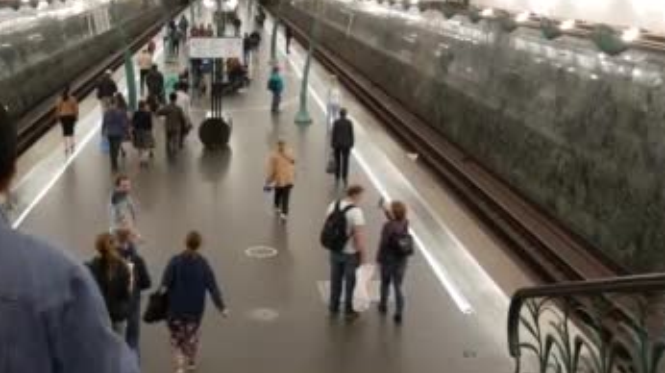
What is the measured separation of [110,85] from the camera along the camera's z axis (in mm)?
17308

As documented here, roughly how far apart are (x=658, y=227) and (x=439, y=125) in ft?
33.7

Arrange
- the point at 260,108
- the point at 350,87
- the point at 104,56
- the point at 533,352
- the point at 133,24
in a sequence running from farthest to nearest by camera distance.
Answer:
the point at 133,24, the point at 104,56, the point at 350,87, the point at 260,108, the point at 533,352

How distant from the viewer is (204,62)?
19141 millimetres

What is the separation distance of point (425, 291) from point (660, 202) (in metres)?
2.96

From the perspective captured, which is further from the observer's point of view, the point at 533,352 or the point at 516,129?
the point at 516,129

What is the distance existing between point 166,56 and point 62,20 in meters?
4.99

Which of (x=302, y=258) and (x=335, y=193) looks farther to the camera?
(x=335, y=193)

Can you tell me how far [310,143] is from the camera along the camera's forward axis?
15379mm

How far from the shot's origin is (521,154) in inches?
545

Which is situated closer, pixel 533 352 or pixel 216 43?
pixel 533 352

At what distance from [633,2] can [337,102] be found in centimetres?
502

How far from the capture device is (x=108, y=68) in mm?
29967

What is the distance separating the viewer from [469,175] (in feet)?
47.7

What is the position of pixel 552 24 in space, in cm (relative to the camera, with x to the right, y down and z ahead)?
(315, -234, 1222)

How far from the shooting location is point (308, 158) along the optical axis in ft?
46.3

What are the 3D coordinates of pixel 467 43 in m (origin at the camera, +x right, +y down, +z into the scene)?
(2.85, -3.04, 17.83)

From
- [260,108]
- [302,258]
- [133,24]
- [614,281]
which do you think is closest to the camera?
[614,281]

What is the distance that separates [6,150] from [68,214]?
9506mm

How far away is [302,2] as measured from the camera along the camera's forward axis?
5489 cm

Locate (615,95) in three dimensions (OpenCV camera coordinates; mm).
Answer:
(3552, -1148, 10739)

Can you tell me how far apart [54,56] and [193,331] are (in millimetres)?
23573

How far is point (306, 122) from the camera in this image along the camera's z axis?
1712 centimetres
